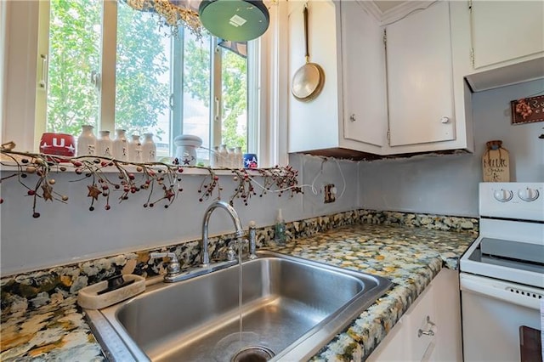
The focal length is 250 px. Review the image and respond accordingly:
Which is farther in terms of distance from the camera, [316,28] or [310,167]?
[310,167]

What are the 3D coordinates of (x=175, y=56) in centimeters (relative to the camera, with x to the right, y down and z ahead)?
(-43, -55, 110)

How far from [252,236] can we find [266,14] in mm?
846

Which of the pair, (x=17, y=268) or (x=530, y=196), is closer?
(x=17, y=268)

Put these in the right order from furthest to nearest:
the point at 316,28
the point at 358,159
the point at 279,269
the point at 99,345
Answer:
the point at 358,159
the point at 316,28
the point at 279,269
the point at 99,345

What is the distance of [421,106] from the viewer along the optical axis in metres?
1.42

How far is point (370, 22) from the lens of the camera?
1450 millimetres

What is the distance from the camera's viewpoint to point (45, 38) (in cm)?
75

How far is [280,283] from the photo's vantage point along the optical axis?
3.36ft

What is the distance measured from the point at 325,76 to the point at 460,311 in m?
1.21

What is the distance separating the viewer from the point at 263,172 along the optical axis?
1.19 metres

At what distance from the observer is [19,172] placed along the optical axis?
0.61 m

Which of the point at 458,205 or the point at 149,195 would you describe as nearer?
the point at 149,195

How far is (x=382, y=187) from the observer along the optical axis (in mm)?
1893

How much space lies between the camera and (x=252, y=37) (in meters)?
0.93

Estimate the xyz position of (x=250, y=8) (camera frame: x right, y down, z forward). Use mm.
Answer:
(-70, -553, 791)

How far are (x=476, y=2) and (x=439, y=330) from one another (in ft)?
5.13

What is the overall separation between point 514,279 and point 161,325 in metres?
1.22

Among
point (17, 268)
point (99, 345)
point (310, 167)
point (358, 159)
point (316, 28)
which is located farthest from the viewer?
point (358, 159)

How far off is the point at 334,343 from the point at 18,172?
2.73 feet

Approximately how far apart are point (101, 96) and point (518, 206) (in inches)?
75.9

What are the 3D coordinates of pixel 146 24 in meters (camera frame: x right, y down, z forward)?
(-0.51, -0.64, 1.00)

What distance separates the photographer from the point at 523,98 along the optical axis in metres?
1.37
